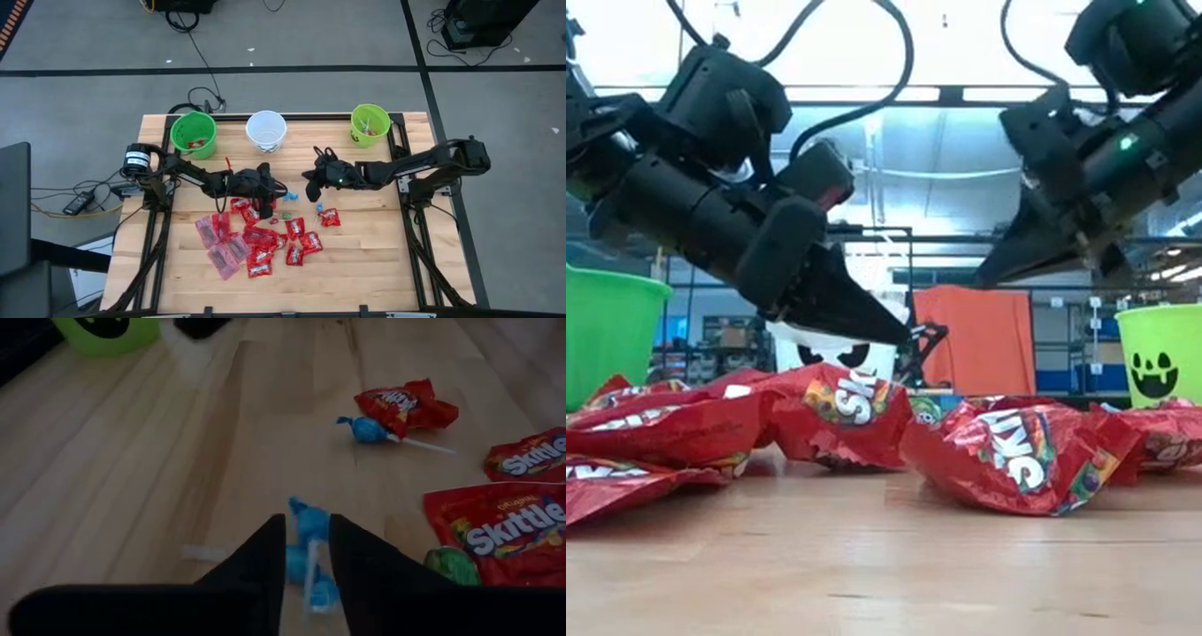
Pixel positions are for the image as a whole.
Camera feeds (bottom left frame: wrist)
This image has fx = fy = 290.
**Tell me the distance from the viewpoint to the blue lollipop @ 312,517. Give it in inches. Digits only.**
5.9

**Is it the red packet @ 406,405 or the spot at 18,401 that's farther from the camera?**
spot at 18,401

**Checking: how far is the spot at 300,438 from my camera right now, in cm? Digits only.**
23.4

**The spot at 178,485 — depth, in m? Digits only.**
0.207

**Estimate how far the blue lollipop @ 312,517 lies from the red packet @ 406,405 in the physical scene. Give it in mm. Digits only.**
137

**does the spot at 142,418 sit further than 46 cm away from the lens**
No

